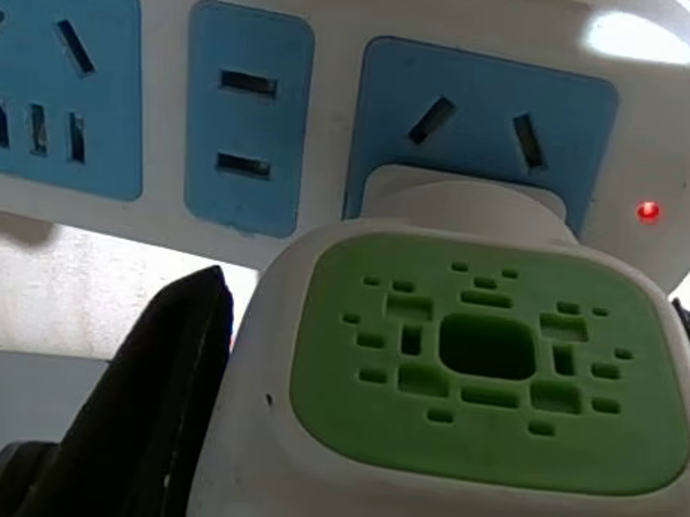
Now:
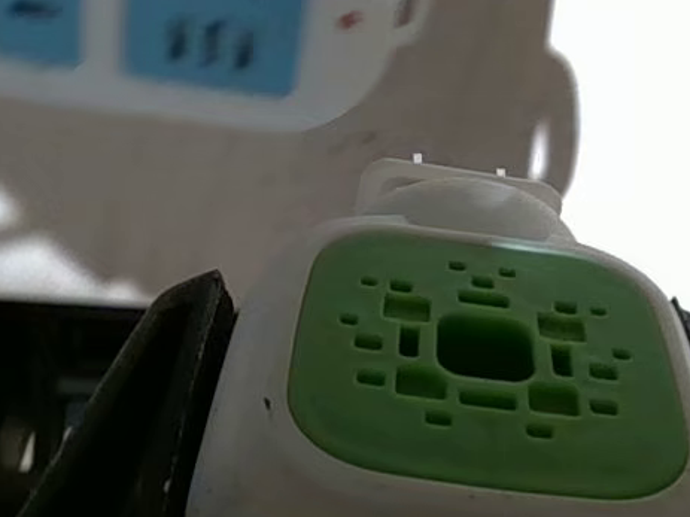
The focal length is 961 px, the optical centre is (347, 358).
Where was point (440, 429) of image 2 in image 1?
on the gripper
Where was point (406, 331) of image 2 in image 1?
on the gripper
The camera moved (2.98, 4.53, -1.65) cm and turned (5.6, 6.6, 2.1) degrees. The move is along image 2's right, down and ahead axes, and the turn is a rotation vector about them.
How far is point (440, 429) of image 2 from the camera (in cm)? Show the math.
In image 1: it moves with the camera, so can't triangulate
Depth by eye ≈ 8.1 cm
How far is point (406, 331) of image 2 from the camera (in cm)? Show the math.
In image 1: it moves with the camera, so can't triangulate
Depth by eye ≈ 8.9 cm
